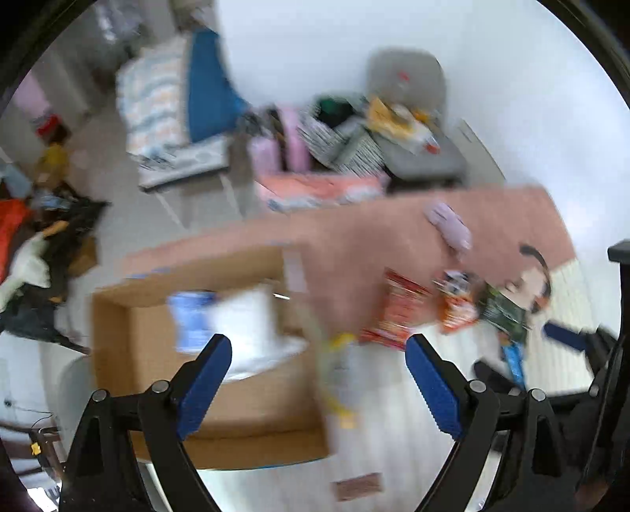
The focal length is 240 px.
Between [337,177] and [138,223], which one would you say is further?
[138,223]

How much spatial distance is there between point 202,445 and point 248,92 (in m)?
1.178

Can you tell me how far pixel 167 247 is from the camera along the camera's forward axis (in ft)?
1.325

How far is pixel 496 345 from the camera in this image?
14.16 inches

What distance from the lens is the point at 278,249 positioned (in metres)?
0.306

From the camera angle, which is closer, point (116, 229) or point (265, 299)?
point (265, 299)

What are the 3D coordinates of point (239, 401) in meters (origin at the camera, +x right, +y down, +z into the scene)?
(-0.120, 0.208, 0.323)

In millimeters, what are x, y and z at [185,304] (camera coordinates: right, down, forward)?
(-206, 57, 337)

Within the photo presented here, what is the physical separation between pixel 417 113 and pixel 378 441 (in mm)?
1216

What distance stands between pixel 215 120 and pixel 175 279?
0.770 metres

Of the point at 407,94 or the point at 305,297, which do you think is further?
the point at 407,94

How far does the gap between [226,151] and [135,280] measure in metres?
0.786

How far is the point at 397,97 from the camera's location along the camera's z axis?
85.9 cm

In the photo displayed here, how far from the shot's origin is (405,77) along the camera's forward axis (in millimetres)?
764

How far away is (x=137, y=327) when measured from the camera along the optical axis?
0.352 m

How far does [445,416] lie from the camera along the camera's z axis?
2.70 inches

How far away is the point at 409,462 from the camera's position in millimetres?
293

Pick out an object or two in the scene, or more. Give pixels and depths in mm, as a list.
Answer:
- pink sheet [393,228]: 432 mm
- green packet [505,315]: 335 mm
- grey chair [414,76]: 767 mm
- patterned pillow [153,102]: 631 mm
- open cardboard box [117,354]: 289 mm
- striped bag [346,141]: 918 mm
